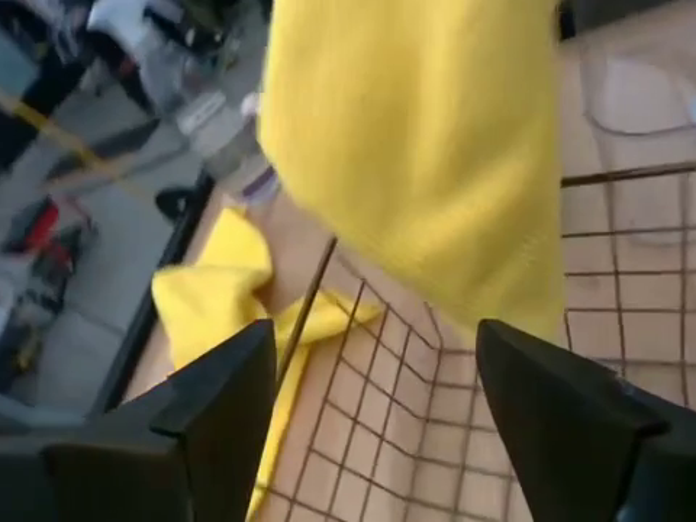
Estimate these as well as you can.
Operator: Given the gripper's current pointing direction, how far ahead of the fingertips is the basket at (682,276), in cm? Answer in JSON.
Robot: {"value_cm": 17.0}
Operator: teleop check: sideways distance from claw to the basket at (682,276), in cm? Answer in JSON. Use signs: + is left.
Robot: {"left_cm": -19.9}
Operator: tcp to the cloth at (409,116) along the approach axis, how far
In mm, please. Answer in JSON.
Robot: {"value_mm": 52}
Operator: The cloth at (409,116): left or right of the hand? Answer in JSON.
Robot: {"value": "right"}
